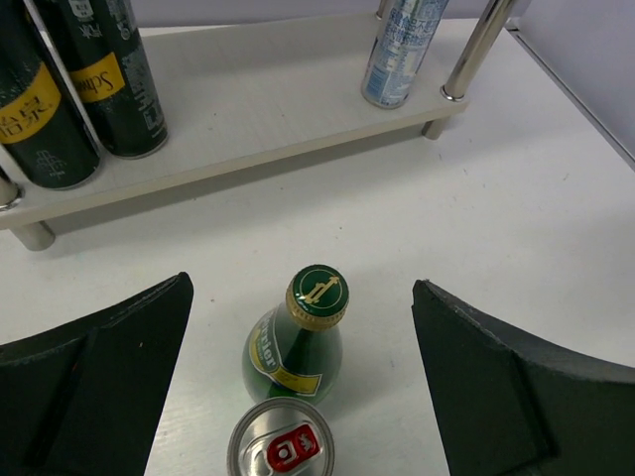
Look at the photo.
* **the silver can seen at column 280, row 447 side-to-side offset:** Left by 1.0 cm
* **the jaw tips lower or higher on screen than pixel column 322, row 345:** Higher
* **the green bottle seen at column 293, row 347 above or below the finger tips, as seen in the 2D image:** Below
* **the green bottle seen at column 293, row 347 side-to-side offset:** Left by 0.6 cm
